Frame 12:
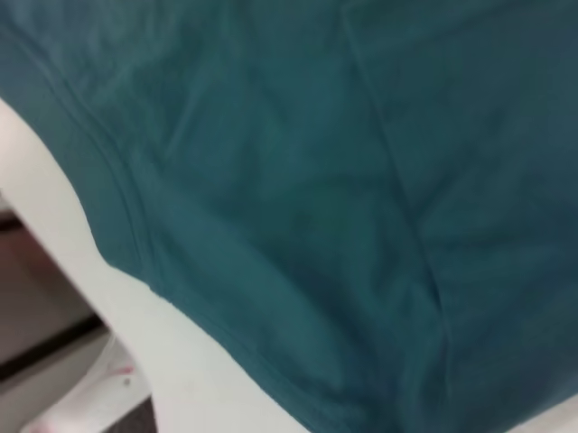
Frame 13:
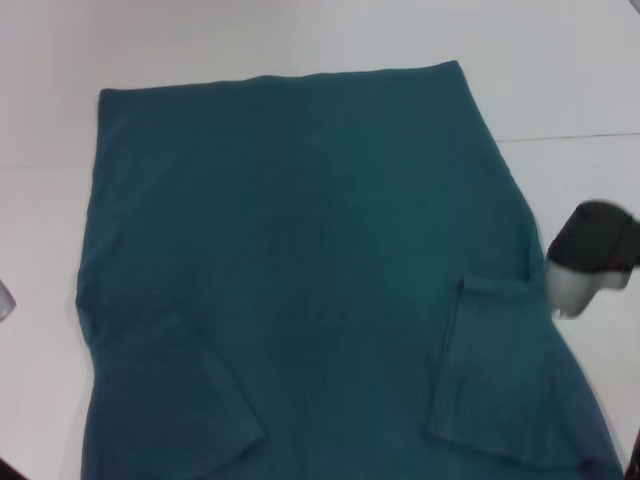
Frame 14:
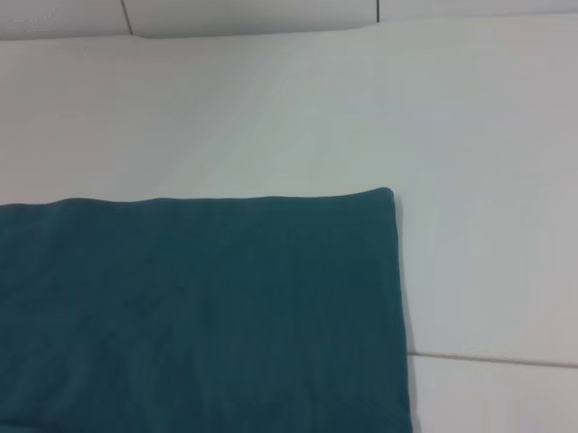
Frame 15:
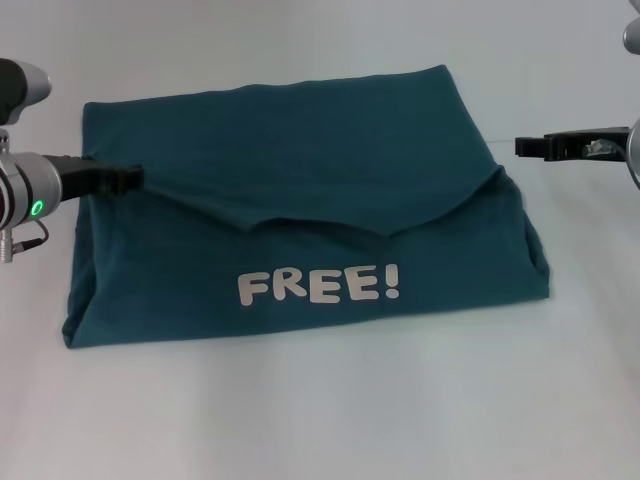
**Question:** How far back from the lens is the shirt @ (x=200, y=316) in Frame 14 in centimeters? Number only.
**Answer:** 36.3

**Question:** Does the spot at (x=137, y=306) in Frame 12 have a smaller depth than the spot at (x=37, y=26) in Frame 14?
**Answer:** yes

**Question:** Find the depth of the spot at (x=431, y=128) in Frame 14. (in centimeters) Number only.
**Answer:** 50.4

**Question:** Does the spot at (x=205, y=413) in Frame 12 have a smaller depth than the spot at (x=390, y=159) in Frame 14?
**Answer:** yes

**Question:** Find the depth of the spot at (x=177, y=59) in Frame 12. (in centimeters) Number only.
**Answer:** 21.6

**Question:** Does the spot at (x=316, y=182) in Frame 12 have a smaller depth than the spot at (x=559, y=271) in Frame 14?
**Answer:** yes

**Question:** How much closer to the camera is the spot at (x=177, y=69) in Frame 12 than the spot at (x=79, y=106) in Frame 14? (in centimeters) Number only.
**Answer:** 39.5

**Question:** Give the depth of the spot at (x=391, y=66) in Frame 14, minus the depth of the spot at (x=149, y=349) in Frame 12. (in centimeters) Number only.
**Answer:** 37.0

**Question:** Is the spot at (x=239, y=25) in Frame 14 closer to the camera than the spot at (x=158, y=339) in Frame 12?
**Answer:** no

